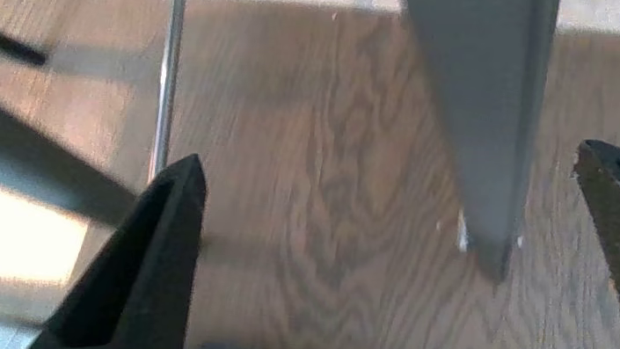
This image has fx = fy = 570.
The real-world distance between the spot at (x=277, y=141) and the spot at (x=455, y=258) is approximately 25.1 centimeters.
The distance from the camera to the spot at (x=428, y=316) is 56.7 centimeters.
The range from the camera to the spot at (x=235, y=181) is 68.2 centimeters.
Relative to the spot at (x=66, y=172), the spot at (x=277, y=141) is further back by 23.2 centimeters.
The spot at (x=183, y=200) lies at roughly 9.2 centimeters from the camera.
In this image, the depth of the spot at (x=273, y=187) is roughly 66.5 centimeters.
